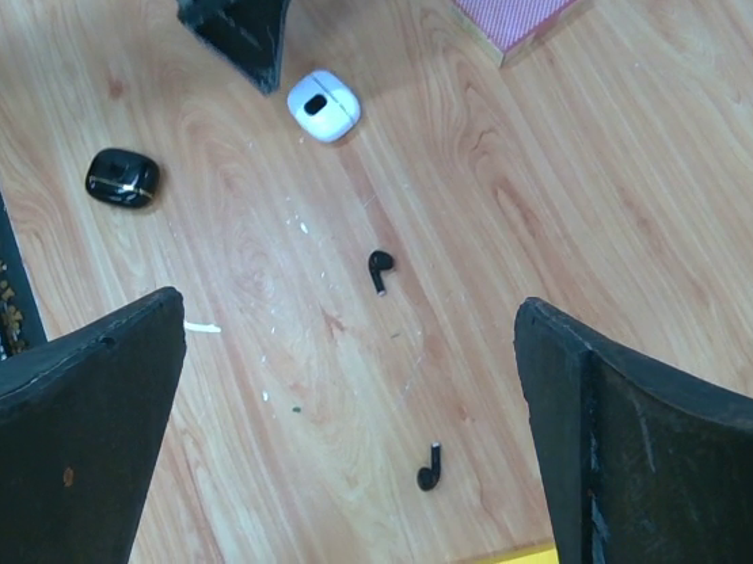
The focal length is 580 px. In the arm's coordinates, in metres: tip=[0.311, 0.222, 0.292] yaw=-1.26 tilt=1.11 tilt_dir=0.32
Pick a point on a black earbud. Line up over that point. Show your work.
Black earbud: pixel (379, 259)
Going straight down, the gripper lands at: (372, 348)
Offset right in the picture ≈ 0.006 m
Offset up in the picture ≈ 0.063 m
Picture right, in the arm's axes = (cos(yaw), sin(yaw)) = (cos(-1.26), sin(-1.26)) = (0.306, -0.952)
Picture up, in the arm's axes = (-sin(yaw), cos(yaw)) = (0.952, 0.306)
Move = offset right × picture right + offset up × picture up = 0.006 × (0.306, -0.952) + 0.063 × (0.952, 0.306) = (0.062, 0.014) m
New position = tip + move = (0.311, 0.222) + (0.062, 0.014) = (0.373, 0.236) m
Distance to move = √(0.062² + 0.014²) = 0.064 m
Lined up to begin with (within 0.02 m)? 0.064 ≥ 0.02, so no
